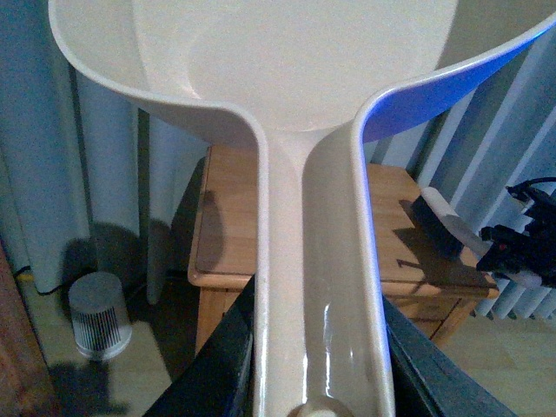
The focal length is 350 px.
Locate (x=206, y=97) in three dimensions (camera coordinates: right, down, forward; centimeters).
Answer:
(-3.7, -6.0, 18.0)

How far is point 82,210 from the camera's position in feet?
2.834

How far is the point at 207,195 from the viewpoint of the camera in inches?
24.05

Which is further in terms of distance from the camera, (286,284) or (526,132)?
(526,132)

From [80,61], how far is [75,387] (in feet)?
2.884

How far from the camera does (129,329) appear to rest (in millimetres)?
870

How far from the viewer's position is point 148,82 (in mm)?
178

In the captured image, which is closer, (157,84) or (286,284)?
(286,284)

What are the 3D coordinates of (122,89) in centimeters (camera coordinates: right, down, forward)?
(-4.5, -3.5, 9.9)

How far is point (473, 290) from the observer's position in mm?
550

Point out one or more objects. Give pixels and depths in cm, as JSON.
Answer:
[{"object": "pale dustpan", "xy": [296, 51], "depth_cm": 17.8}]

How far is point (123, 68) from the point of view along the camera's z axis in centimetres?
16.6

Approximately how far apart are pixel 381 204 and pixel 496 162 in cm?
38.9

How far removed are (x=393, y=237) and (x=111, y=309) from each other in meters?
0.625

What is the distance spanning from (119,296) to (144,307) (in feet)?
0.556

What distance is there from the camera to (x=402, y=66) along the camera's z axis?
16.8cm

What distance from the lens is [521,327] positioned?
118.8cm

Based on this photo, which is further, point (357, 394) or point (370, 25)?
point (370, 25)
